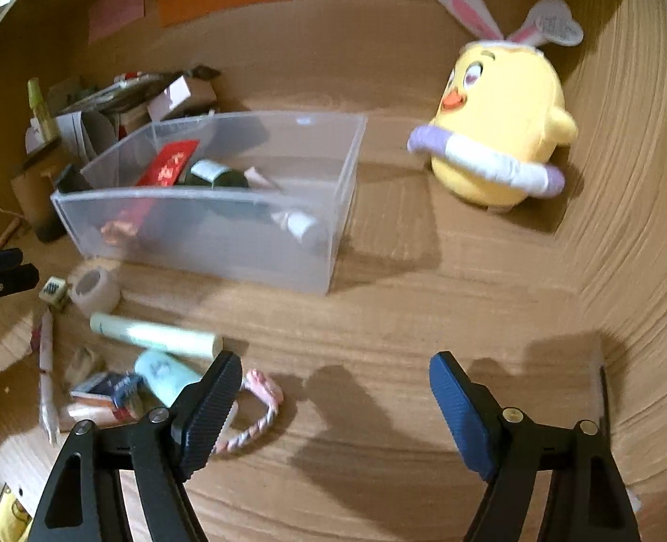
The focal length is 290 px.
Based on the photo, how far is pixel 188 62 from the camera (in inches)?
12.05

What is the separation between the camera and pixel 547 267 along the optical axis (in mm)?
211

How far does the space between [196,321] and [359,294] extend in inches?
4.31

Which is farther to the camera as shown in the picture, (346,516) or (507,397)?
(507,397)

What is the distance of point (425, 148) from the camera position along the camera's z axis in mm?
234

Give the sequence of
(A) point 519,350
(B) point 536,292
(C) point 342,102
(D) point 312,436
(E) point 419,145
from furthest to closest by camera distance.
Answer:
(C) point 342,102, (E) point 419,145, (B) point 536,292, (A) point 519,350, (D) point 312,436

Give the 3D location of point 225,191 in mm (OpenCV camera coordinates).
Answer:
(-56, -42, 141)

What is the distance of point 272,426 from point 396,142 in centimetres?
36.5

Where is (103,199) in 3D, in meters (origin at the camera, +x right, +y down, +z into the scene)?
(-0.163, -0.053, 0.154)

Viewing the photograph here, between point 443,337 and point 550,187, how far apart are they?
15.4cm

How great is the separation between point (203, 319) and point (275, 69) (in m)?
0.331

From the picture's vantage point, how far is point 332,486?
10.7 centimetres

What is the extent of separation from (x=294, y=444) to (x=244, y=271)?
0.372 ft

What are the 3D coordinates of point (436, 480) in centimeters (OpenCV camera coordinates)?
(5.0, 10.0, 10.7)

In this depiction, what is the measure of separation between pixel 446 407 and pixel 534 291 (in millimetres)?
160

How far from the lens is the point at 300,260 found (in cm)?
16.9

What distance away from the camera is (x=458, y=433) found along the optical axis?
0.252 feet

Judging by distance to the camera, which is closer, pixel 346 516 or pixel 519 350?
pixel 346 516

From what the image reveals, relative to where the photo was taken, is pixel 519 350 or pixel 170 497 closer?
pixel 170 497

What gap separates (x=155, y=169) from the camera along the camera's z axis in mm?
249

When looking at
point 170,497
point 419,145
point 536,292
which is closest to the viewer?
point 170,497

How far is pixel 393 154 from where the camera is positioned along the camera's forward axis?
1.167 ft

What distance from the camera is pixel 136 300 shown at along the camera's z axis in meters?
0.183
